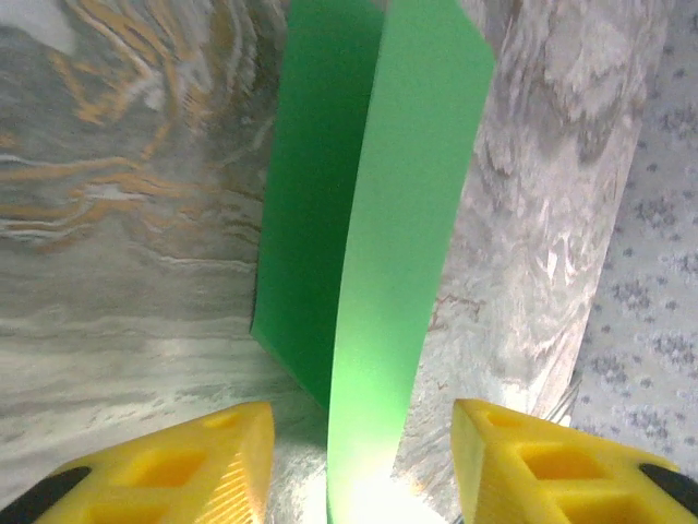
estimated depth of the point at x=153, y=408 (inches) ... 4
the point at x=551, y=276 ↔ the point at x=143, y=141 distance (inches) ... 14
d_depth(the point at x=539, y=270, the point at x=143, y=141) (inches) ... 9
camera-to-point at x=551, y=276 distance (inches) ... 14
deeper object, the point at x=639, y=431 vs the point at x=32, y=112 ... point at x=639, y=431
